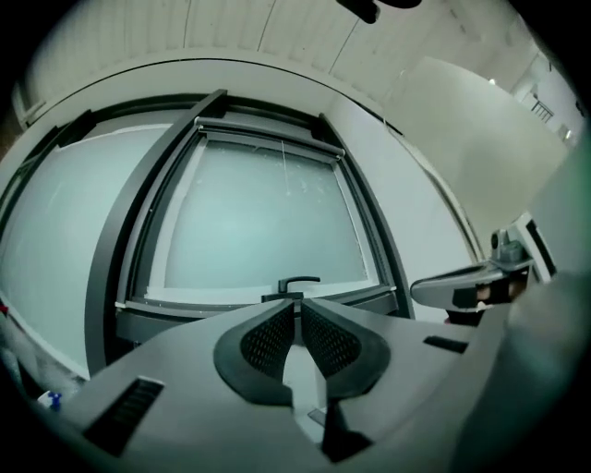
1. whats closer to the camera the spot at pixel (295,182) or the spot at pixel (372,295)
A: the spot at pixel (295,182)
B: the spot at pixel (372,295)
B: the spot at pixel (372,295)
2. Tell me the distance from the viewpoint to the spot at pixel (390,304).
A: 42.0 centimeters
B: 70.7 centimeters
A: 42.0 centimeters
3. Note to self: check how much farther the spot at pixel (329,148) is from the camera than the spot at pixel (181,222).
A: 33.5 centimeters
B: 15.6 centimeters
A: 33.5 centimeters
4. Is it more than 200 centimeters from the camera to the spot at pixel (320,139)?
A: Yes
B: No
B: No
